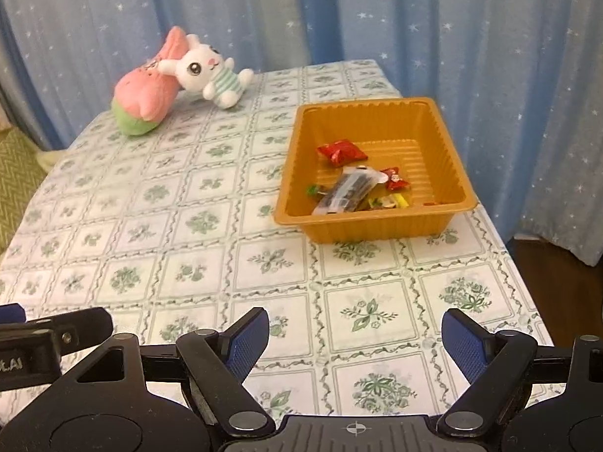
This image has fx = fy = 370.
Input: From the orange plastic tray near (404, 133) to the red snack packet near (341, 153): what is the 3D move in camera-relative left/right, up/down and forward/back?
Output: 9.8 centimeters left, 4.3 centimeters down, 5.2 centimeters back.
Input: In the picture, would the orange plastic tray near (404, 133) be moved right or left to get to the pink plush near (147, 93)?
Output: Left.
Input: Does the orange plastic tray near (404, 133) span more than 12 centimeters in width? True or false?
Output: True.
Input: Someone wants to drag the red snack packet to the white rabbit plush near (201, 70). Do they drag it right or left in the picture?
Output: Left.
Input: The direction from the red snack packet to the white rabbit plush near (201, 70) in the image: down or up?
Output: Up.
